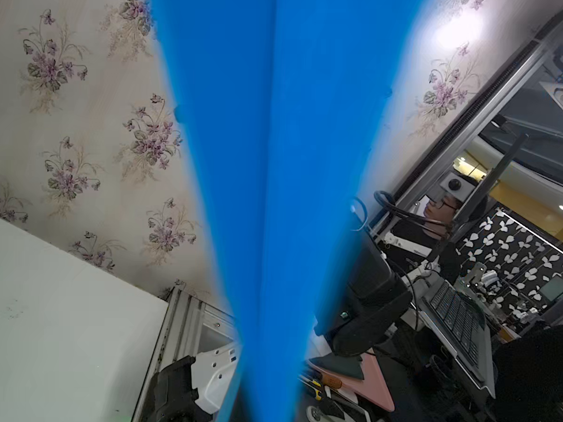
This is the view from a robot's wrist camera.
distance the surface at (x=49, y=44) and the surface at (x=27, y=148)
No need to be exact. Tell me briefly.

They're about 0.20 m apart.

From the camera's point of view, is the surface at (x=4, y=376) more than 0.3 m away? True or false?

true

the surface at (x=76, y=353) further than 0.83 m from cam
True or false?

false

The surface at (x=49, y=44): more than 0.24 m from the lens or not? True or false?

true

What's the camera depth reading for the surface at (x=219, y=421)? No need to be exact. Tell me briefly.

It's roughly 0.06 m from the lens.

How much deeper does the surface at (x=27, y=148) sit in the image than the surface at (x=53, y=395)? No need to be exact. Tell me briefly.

It's 0.15 m farther away.

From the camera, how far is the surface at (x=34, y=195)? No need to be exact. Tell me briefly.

About 0.66 m.

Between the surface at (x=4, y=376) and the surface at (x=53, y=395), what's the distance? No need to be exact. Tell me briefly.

About 0.07 m apart.

